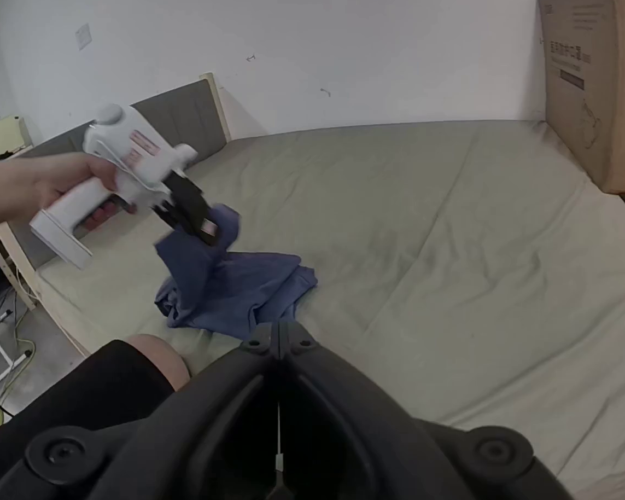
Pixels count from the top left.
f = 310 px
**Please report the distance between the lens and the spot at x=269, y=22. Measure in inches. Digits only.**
43.2

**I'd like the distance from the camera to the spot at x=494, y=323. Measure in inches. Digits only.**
15.0

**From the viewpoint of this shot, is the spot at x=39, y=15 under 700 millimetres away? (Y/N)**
N

